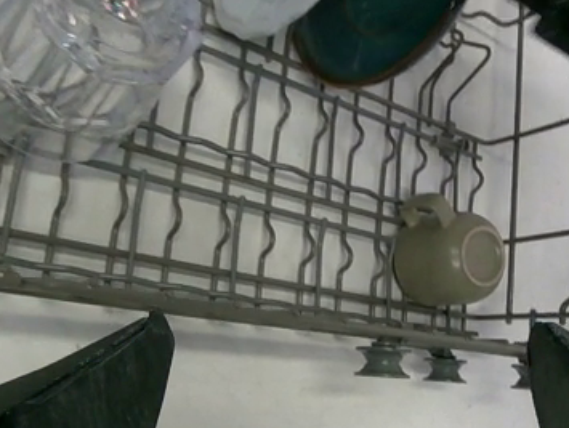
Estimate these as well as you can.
depth at the surface at [188, 103]: 372 mm
depth at the surface at [165, 165]: 361 mm
depth at the surface at [64, 327]: 326 mm
